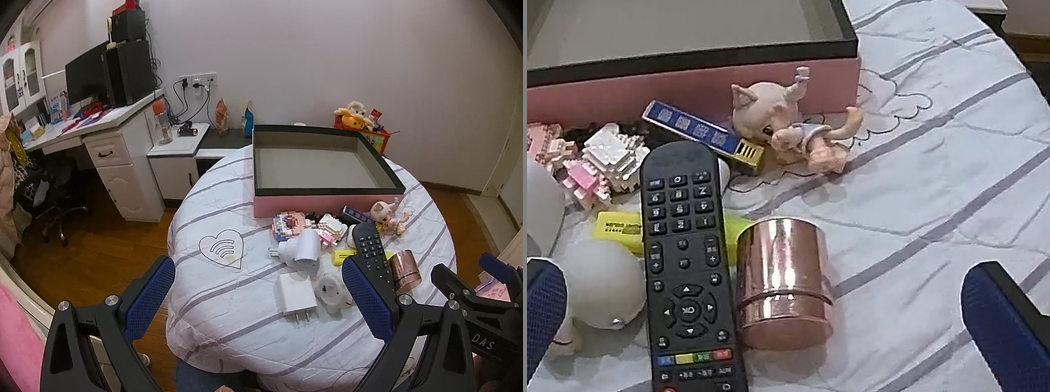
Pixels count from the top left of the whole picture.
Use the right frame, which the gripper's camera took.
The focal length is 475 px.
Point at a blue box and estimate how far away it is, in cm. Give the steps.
Location: (697, 132)
Endpoints: (646, 106), (760, 161)
Size in the image = √((760 − 646)² + (161 − 106)²) = 127 px
True size ≈ 8.0 cm
Depth = focal length × true size / size in the image = 475 × 8.0 / 127 = 29.9 cm
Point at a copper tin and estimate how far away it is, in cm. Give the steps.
Location: (786, 282)
Endpoints: (738, 285), (826, 283)
Size in the image = √((826 − 738)² + (285 − 283)²) = 88 px
True size ≈ 4.1 cm
Depth = focal length × true size / size in the image = 475 × 4.1 / 88 = 22.1 cm
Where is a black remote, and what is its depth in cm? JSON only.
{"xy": [690, 282], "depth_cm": 22.1}
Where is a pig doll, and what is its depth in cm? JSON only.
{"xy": [794, 124], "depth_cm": 28.1}
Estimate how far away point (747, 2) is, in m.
0.425
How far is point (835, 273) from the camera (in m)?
0.241
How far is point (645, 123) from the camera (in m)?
0.296
